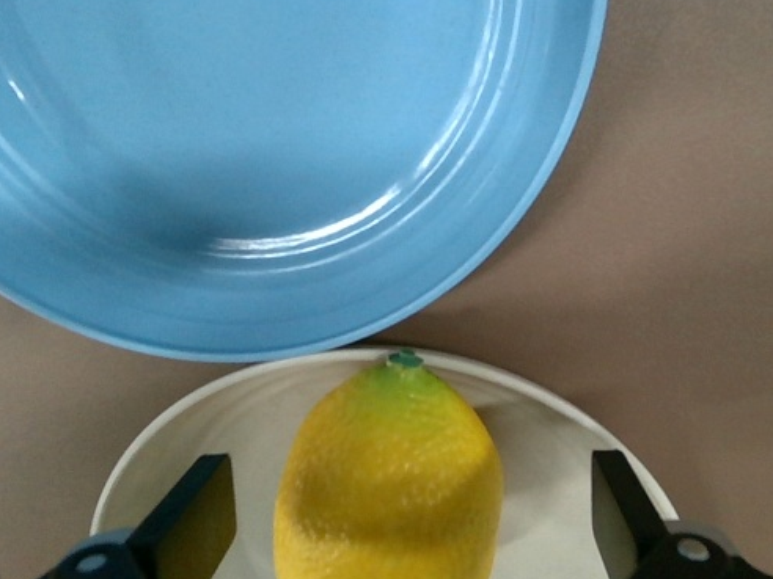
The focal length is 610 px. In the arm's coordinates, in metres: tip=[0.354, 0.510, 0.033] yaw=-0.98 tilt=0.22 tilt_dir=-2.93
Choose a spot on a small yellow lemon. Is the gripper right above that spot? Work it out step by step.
Small yellow lemon: pixel (388, 495)
Spot straight below the gripper: (414, 460)
Offset right in the picture ≈ -0.003 m
Offset up in the picture ≈ 0.004 m
Picture right, in the arm's axes = (cos(yaw), sin(yaw)) = (cos(-0.98), sin(-0.98)) = (0.557, -0.830)
Picture up, in the arm's axes = (-sin(yaw), cos(yaw)) = (0.830, 0.557)
Move = offset right · picture right + offset up · picture up = -0.003 · (0.557, -0.830) + 0.004 · (0.830, 0.557) = (0.002, 0.005) m
New position = tip + move = (0.354, 0.510) + (0.002, 0.005) = (0.356, 0.515) m
Length of the move = √(0.002² + 0.005²) = 0.005 m
Lined up (within 0.02 m)? 0.005 < 0.02, so yes
